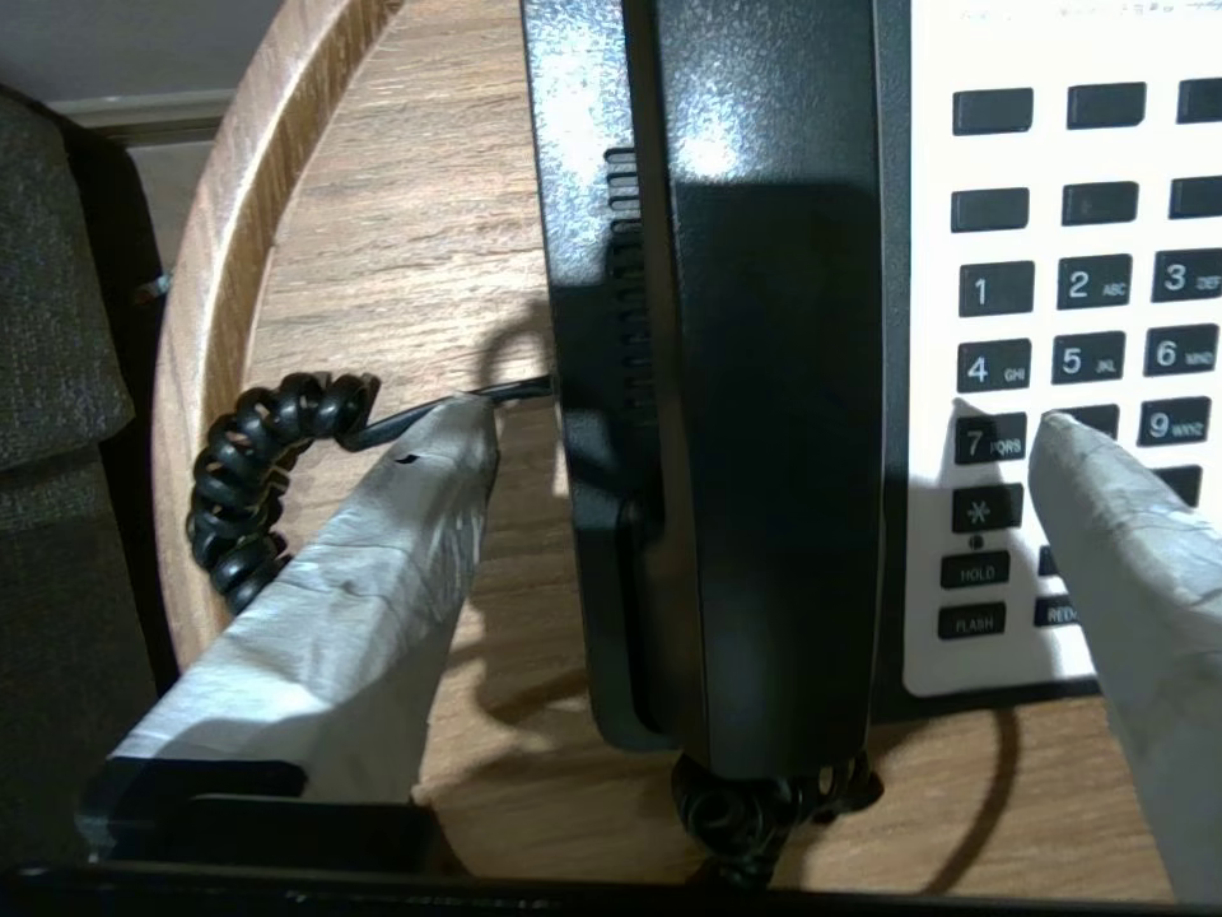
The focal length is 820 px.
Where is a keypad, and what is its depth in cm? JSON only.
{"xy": [1074, 357], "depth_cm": 16.6}
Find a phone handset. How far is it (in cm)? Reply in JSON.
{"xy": [761, 382], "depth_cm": 12.4}
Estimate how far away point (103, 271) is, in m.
0.681
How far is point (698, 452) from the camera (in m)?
0.126
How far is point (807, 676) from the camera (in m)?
0.144
